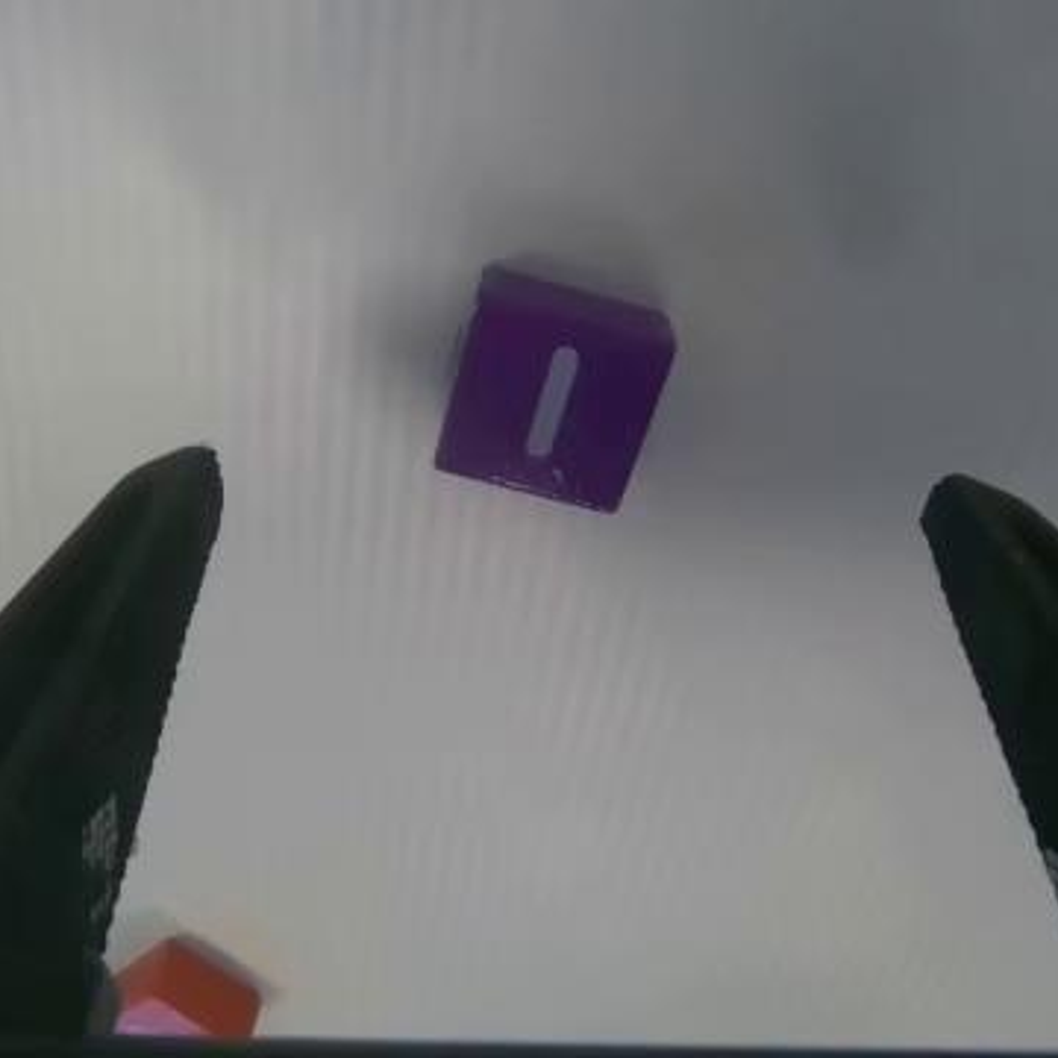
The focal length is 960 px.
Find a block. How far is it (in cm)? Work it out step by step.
Position in the image: (568, 351)
Opposite edges: (526, 488), (584, 291)
Apparent size = √((584 - 526)² + (488 - 291)²) = 205 px
Actual size ≈ 3.1 cm
Depth = focal length · actual size / apparent size = 960 · 3.1 / 205 = 14.5 cm
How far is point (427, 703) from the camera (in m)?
0.188
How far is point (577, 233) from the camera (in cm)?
14.4
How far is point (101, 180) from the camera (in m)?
0.144
